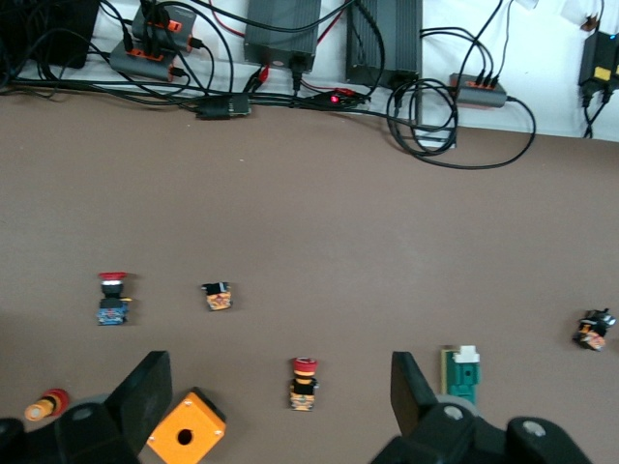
How wide is the load switch near (462, 372), so I know how far to open the claw? Answer: 6.1 centimetres.
how far is the load switch near (462, 372) from the orange box near (186, 435) in real life Answer: 42.4 centimetres.
Report the longest visible dimension of the load switch near (462, 372). Answer: 8.5 centimetres.
The load switch near (462, 372) is how far from the camera? Answer: 59.0 centimetres.
